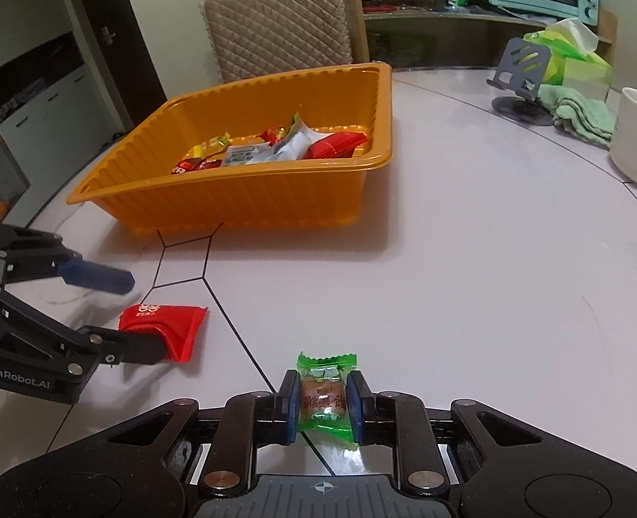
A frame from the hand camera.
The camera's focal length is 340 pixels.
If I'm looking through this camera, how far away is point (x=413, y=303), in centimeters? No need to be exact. That's 20 cm.
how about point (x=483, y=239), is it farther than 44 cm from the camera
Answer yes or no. no
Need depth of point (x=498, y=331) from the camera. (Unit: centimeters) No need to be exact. I'd estimate 18 cm.
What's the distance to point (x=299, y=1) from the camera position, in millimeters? The camera is 842 mm from point (x=299, y=1).
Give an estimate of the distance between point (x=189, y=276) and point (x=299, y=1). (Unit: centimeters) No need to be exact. It comes to 100 cm.
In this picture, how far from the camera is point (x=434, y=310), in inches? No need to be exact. About 8 in.
